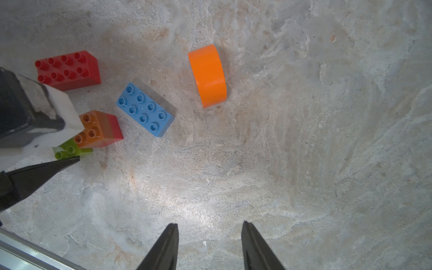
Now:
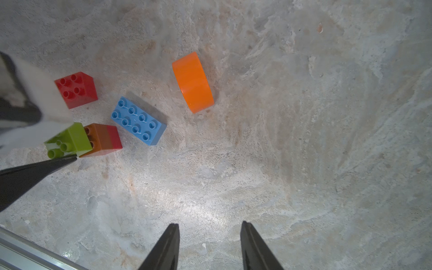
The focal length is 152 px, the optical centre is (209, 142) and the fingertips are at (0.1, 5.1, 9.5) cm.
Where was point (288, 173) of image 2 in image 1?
[292, 175]
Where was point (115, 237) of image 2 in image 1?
[110, 231]
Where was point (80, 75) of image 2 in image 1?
[84, 54]
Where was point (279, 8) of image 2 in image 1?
[296, 12]
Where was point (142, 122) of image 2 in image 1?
[151, 111]
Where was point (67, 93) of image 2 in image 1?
[68, 72]
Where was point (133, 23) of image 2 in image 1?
[146, 6]
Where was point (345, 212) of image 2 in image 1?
[342, 216]
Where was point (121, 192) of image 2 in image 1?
[120, 184]
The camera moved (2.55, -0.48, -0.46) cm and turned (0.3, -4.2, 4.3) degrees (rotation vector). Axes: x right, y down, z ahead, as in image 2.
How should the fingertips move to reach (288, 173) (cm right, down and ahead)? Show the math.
Same point in image 1: (292, 175)
Lens distortion: small
Without the rotation = (292, 175) rotated by (-0.3, 4.2, -4.3) degrees = (310, 170)
Disparity in x = 310 - 288 = 22 px
Pixels from centre = 310 - 209 = 101 px
Depth = (focal length * move right - pixels from centre * move ahead) / disparity = (152 * 2.55 - 101 * (-0.46)) / 22 = (387.6 - (-46.46)) / 22 = 434.06 / 22 = 19.7 cm
Right of the camera: about 10.2 cm
Down from the camera: about 3.7 cm
From the fingertips = (right, down, depth) - fingertips = (10.2, 3.7, 19.7) - (0.1, 5.1, 9.5) = (10.1, -1.4, 10.2) cm
Between the fingers? no
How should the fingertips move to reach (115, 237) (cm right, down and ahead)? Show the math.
Same point in image 1: (110, 231)
Lens distortion: small
Without the rotation = (110, 231) rotated by (-0.3, 4.2, -4.3) degrees = (131, 235)
Disparity in x = 131 - 115 = 16 px
Pixels from centre = 131 - 209 = -78 px
Depth = (focal length * move right - pixels from centre * move ahead) / disparity = (152 * 2.55 - (-78) * (-0.46)) / 16 = (387.6 - 35.88) / 16 = 351.72 / 16 = 22.0 cm
Right of the camera: about -13.7 cm
Down from the camera: about 12.8 cm
From the fingertips = (right, down, depth) - fingertips = (-13.7, 12.8, 22.0) - (0.1, 5.1, 9.5) = (-13.8, 7.7, 12.5) cm
Between the fingers? no
